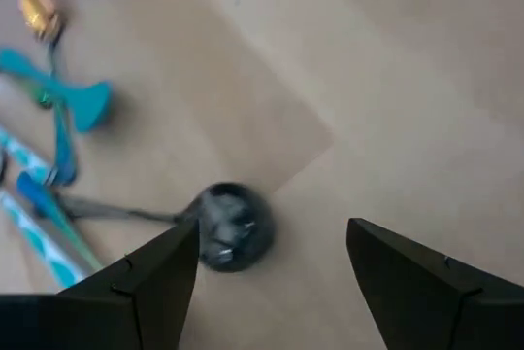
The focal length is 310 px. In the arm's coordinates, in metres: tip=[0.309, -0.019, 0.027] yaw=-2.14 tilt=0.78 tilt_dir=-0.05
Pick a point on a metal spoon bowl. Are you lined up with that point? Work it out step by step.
Metal spoon bowl: at (233, 226)
Where the gripper would land if it went straight down: (295, 237)
Error right in the image ≈ -0.021 m
Error up in the image ≈ 0.005 m
Image right, in the arm's axes = (cos(yaw), sin(yaw)) = (cos(-2.14), sin(-2.14)) = (-0.539, -0.842)
Image up, in the arm's axes = (-sin(yaw), cos(yaw)) = (0.842, -0.539)
Move = error right × image right + error up × image up = -0.021 × (-0.539, -0.842) + 0.005 × (0.842, -0.539) = (0.016, 0.015) m
New position = tip + move = (0.309, -0.019) + (0.016, 0.015) = (0.325, -0.004) m
Distance to move = √(0.016² + 0.015²) = 0.022 m
Lined up (within 0.02 m)? 0.022 ≥ 0.02, so no
